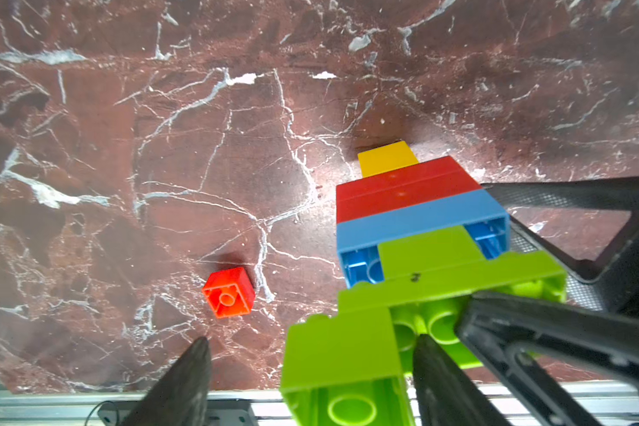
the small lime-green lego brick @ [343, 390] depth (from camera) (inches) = 3
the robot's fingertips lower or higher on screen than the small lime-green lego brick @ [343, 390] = higher
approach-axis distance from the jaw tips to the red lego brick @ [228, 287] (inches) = 5
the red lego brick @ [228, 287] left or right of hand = left
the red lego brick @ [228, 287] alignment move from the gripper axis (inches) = left by 3, down by 4
